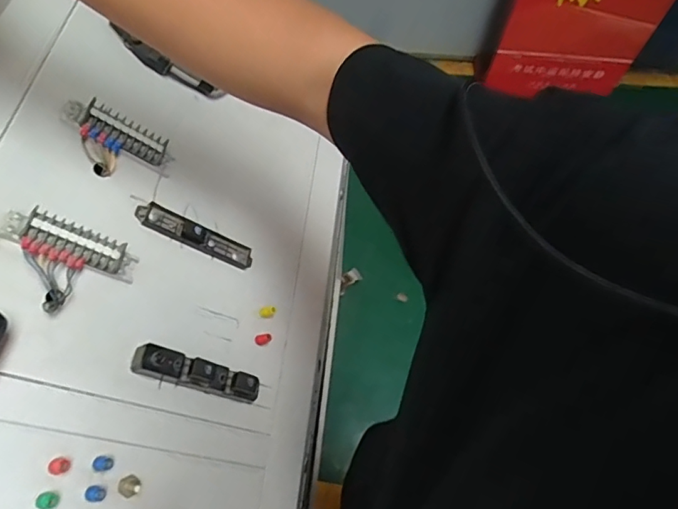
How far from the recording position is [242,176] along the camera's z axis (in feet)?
2.16

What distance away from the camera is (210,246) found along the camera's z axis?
592 mm

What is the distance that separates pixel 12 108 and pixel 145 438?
344 millimetres

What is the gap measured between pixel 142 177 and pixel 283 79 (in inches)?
10.32

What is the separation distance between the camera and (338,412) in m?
1.60

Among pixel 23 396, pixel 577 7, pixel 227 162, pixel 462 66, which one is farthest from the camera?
pixel 462 66

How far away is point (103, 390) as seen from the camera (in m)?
0.47

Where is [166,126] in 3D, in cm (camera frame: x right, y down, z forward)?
(-19.6, -14.6, 56.8)

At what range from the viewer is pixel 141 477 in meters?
0.47

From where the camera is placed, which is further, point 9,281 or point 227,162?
point 227,162

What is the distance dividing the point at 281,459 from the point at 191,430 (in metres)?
0.12

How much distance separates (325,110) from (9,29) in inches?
13.80

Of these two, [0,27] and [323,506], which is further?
[323,506]

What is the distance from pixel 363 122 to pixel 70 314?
32.7 centimetres

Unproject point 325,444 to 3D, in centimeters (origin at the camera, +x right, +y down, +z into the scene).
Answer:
(-4.2, 59.0, 154.3)

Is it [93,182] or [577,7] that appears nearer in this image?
[93,182]

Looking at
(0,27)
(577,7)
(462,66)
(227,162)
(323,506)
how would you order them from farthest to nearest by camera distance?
(462,66), (577,7), (323,506), (227,162), (0,27)

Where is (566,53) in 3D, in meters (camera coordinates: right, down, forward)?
(0.992, -0.874, 2.167)

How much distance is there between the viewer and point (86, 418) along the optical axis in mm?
453

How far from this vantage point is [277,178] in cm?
69.0

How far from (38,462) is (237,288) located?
262 millimetres

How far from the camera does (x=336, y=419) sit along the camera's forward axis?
1588 mm

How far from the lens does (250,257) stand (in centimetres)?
62.8
